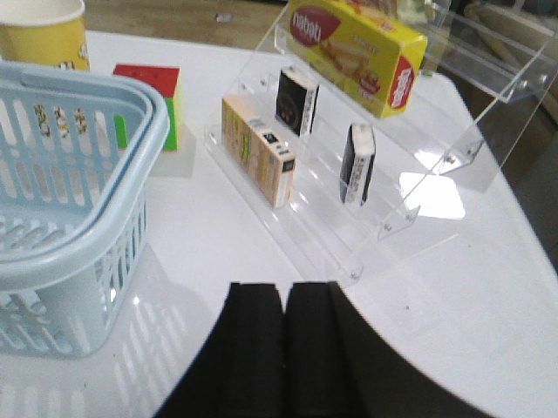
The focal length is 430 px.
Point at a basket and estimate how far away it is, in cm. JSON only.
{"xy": [91, 176], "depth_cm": 47.3}
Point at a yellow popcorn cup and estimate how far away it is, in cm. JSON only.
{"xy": [41, 30], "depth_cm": 49.5}
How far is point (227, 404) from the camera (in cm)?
7.0
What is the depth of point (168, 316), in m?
0.43
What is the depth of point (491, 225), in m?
0.58
